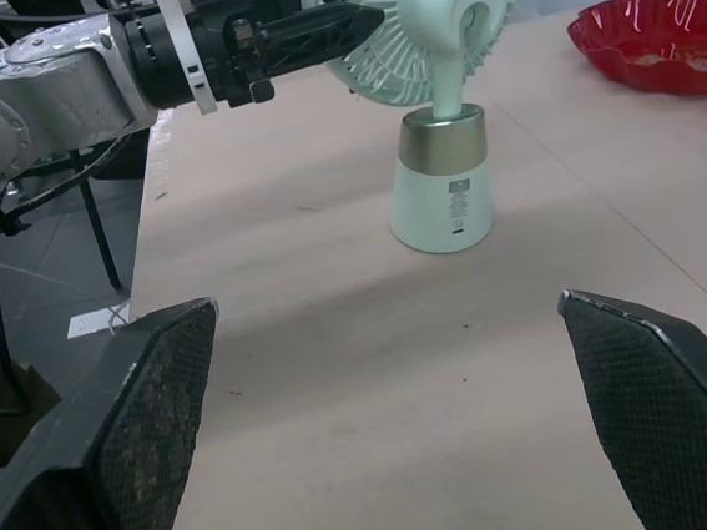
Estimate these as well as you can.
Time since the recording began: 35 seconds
### Please determine how far apart the spot at [444, 324] and the fan at [443, 175] are. Give it in meters. Leave out the unit.
0.100

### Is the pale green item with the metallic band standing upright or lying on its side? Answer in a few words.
Standing upright

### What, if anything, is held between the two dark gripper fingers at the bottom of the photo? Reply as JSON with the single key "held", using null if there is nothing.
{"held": null}

### Which sits further from the lens, the spot at [662, 258] or the spot at [652, 472]?
spot at [662, 258]

### camera to the spot at [521, 213] distance pls
Give it in meters. Leave out the unit.
0.388

### How much depth separates the spot at [266, 65] from the spot at [444, 324] in meters? Leave out the unit.
0.070

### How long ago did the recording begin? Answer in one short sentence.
The recording began 35 seconds ago.

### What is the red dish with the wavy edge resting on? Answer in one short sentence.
The red dish is on the pale tabletop.

